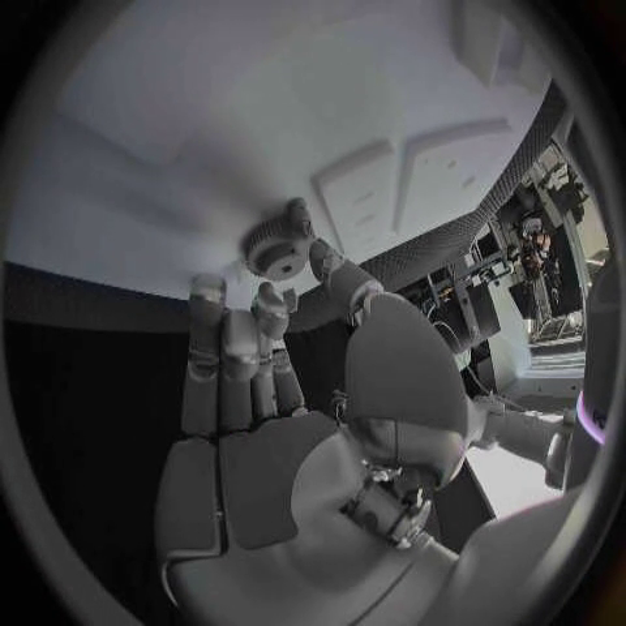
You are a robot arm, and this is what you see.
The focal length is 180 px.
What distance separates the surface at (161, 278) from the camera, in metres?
I'd say 0.116 m.
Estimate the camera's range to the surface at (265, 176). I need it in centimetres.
Approximately 8.4 cm.
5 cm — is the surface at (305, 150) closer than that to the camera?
no
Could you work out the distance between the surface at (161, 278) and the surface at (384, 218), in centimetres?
Close to 20.6 cm.
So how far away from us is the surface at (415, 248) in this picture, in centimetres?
Maybe 26.8 cm.
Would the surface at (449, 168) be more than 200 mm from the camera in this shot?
no
